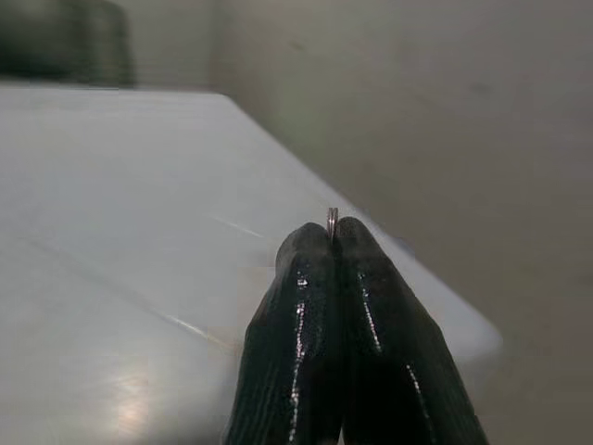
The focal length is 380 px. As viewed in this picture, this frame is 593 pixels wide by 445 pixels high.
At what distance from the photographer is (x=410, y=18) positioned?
2.541ft

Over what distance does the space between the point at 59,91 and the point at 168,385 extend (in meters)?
0.97

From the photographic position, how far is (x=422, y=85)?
0.78m

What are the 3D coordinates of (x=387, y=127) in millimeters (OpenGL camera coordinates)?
(197, 188, -804)

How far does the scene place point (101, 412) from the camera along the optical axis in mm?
162

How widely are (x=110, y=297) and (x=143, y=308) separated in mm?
23

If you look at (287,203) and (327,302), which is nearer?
(327,302)

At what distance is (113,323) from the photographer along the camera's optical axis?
0.686 feet

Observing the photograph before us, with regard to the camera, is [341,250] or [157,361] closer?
[341,250]

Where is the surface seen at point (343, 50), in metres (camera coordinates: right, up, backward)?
(0.111, 0.380, -0.868)

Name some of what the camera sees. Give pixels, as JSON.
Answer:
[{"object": "thin metal ring", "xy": [333, 222]}]

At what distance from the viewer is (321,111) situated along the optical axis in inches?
37.87

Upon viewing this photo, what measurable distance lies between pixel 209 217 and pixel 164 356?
16.1 centimetres

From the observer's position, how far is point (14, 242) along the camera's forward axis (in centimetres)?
27.1

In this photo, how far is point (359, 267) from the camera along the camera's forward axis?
0.237 feet

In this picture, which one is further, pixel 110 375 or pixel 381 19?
pixel 381 19

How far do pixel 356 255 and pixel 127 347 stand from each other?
16.6 cm

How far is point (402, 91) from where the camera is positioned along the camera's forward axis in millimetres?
788
